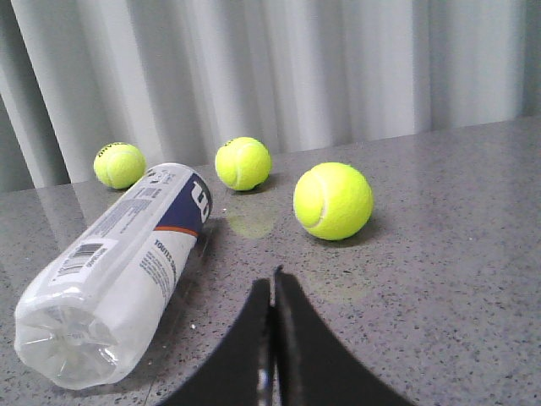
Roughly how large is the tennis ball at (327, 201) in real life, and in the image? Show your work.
Actual size ≈ 6.6 cm
Opposite edges: (293, 201), (373, 201)
Size in the image = 373 − 293 = 80 px
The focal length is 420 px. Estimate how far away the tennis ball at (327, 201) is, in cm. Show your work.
Distance = focal length × actual size ÷ size in the image = 420 × 6.6 ÷ 80 = 34.6 cm
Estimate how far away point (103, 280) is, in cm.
23.2
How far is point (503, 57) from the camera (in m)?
0.608
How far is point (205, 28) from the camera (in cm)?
60.1
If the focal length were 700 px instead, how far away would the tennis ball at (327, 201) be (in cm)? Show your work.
Distance = focal length × actual size ÷ size in the image = 700 × 6.6 ÷ 80 = 57.8 cm
